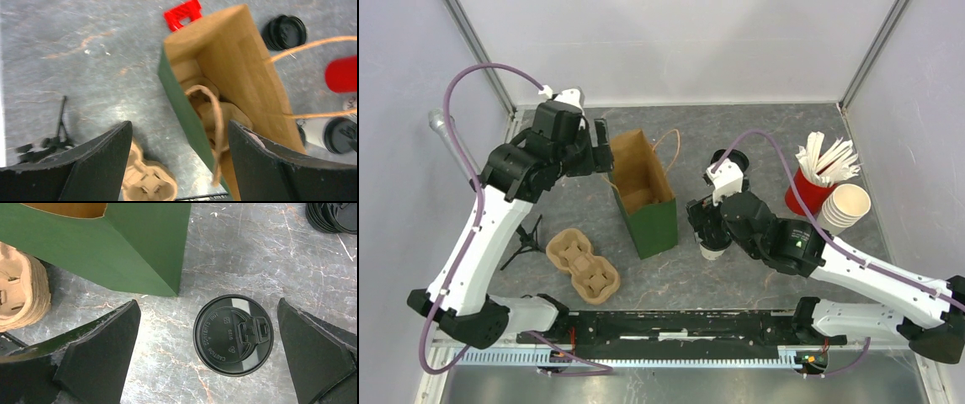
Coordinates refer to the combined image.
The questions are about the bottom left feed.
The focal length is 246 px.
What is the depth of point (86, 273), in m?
0.276
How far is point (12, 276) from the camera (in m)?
0.358
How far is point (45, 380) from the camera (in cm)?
6.5
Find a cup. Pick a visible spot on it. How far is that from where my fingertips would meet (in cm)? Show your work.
Where the fingertips would meet: pixel (208, 305), depth: about 15.0 cm
Cup: pixel (233, 334), depth: about 26.3 cm
Forward = object depth - fingertip depth = 26.3 - 15.0 = 11.3 cm
Right of the fingertips: about 2.6 cm
Down from the fingertips: about 4.4 cm
Distance = sqrt(forward^2 + right^2 + down^2) = sqrt(11.3^2 + 2.6^2 + 4.4^2) = 12.4 cm
